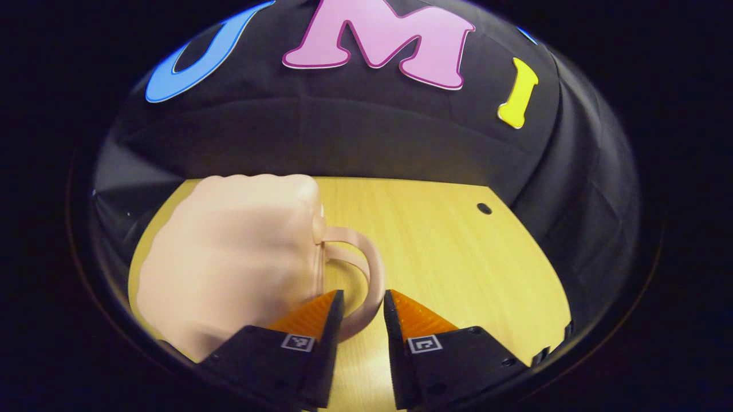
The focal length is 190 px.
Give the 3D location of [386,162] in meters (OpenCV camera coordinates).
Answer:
(0.044, -0.113, 0.374)

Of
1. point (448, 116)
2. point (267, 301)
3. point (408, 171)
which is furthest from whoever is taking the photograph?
point (408, 171)

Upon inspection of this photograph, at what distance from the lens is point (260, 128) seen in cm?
25.6

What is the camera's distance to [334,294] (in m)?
0.112

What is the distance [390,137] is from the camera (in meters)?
0.319

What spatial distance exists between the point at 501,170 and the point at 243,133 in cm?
65.9

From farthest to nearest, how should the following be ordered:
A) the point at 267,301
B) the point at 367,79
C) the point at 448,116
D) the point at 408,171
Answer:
the point at 408,171
the point at 448,116
the point at 367,79
the point at 267,301

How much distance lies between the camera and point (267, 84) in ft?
0.626

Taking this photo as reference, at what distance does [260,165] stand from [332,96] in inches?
8.50

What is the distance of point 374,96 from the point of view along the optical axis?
0.250m

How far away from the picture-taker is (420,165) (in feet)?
1.287

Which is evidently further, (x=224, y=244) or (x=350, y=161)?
(x=350, y=161)

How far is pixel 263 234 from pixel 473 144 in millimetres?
441

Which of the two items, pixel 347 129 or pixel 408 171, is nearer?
pixel 347 129

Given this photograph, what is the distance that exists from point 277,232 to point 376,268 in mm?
85

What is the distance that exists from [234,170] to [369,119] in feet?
1.022

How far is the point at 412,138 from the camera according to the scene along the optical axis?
327mm

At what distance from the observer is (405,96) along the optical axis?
0.254m

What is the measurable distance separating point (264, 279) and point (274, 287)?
0.010 metres

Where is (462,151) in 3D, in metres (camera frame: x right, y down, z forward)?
(0.227, -0.152, 0.366)

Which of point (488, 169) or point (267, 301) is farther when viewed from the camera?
point (488, 169)

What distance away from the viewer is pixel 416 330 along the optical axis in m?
0.066

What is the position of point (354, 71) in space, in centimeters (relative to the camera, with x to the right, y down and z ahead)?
(-1.7, -24.3, 20.8)
